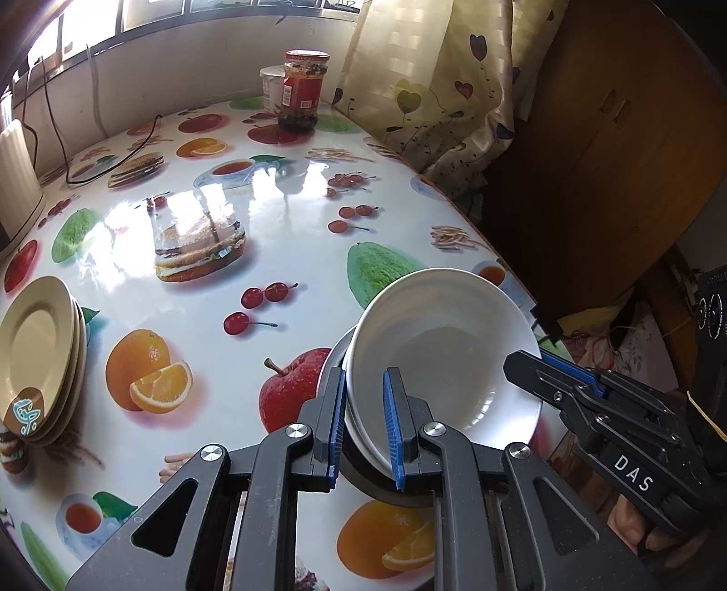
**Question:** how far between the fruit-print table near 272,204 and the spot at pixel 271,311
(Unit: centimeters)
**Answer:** 12.9

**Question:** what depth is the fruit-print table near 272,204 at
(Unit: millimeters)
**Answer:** 272

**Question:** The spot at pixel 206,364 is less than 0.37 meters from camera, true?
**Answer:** Yes

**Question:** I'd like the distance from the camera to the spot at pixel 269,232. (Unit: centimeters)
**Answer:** 25.1

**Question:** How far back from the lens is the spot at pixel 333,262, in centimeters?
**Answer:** 25.0

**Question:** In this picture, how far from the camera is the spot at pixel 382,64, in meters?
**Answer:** 0.399

